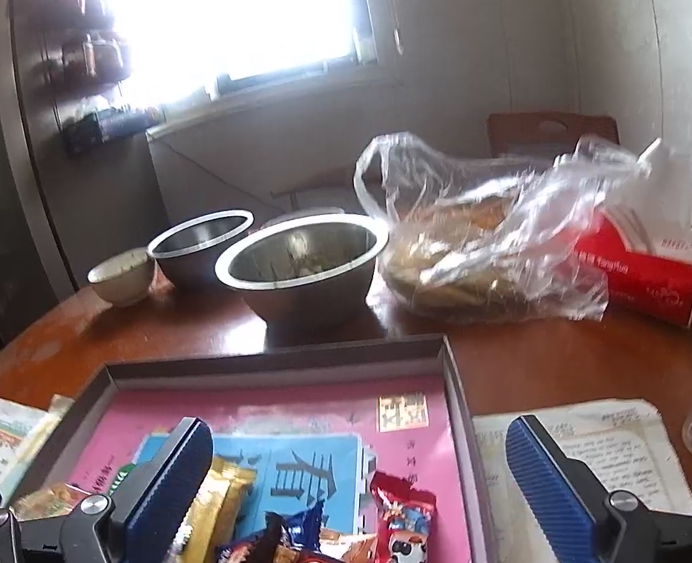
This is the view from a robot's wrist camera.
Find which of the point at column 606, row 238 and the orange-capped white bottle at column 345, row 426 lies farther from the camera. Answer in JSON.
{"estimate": null}
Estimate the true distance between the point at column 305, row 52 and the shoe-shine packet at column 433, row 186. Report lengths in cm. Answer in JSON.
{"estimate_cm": null}
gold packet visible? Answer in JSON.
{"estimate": true}
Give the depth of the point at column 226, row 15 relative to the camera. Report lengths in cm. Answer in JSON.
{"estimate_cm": 113.8}
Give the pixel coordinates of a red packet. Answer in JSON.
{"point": [407, 530]}
